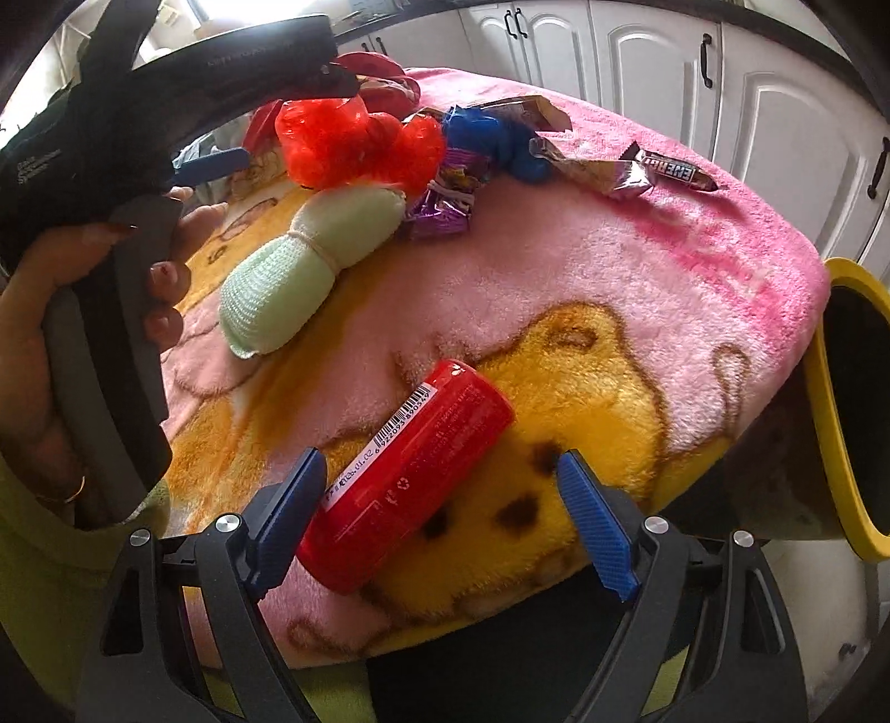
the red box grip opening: 0.033 meters
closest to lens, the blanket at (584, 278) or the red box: the red box
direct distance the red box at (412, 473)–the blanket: 0.121 meters
